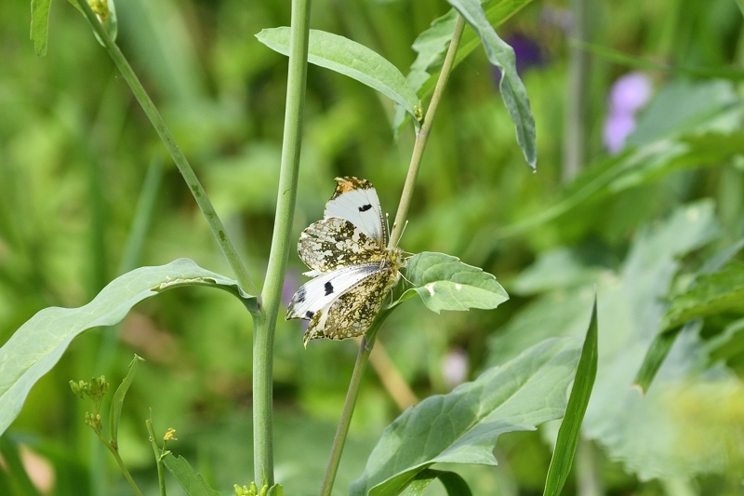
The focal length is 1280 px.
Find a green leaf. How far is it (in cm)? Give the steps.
Position in the image: (574, 410)
Edges: (553, 494), (596, 299)
Span in pixels = sqrt((596 - 553)^2 + (494 - 299)^2) = 200 px
Actual span: about 4.9 cm
Distance = focal length * actual span / span in pixels = 1280 * 4.9 / 200 = 31.4 cm
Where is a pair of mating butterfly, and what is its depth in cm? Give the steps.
Position in the image: (346, 263)
Edges: (331, 338), (363, 180)
Span in pixels = sqrt((363 - 331)^2 + (338 - 180)^2) = 161 px
Actual span: about 4.1 cm
Distance = focal length * actual span / span in pixels = 1280 * 4.1 / 161 = 32.6 cm
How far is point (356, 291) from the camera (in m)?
0.315
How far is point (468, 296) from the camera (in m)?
0.289
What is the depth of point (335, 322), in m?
0.315
